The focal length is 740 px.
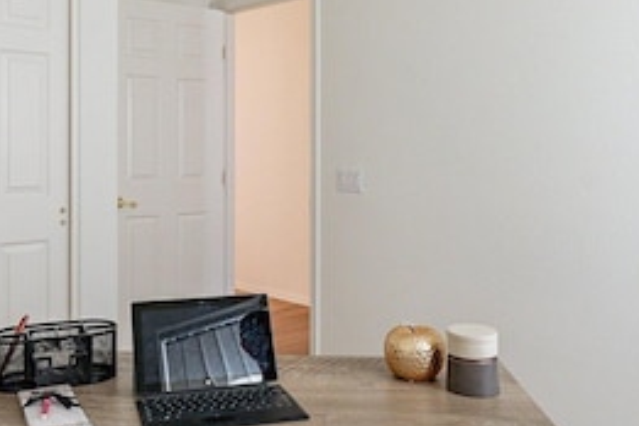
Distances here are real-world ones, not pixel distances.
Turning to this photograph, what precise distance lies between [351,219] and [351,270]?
0.82ft

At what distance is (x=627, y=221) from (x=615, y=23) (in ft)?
2.39

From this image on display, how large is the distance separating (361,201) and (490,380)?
6.72 ft

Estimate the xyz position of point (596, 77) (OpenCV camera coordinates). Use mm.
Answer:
(1025, -516, 2838)

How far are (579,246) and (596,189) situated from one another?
0.23 metres

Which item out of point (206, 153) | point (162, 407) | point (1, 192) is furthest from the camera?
point (206, 153)

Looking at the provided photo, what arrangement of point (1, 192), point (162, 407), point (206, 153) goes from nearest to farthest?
point (162, 407) < point (1, 192) < point (206, 153)

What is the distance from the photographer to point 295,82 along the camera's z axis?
572 cm

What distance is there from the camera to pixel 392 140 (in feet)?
11.3

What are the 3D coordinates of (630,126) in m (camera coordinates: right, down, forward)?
(1.12, -0.32, 2.78)

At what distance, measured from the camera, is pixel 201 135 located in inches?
157

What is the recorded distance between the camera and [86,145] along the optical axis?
3.02 metres

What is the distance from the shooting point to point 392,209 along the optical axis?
347 centimetres

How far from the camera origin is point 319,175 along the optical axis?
3.74 metres

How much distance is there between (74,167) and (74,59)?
1.46 ft

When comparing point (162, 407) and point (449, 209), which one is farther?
point (449, 209)

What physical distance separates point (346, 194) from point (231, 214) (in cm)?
83

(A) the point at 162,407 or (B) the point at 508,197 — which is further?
(B) the point at 508,197

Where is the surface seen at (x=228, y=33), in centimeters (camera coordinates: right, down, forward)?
(-52, -102, 408)

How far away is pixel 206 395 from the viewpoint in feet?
4.92

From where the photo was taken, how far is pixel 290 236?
588 cm

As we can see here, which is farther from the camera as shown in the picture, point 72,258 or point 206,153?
point 206,153

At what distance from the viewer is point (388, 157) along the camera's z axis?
346 cm
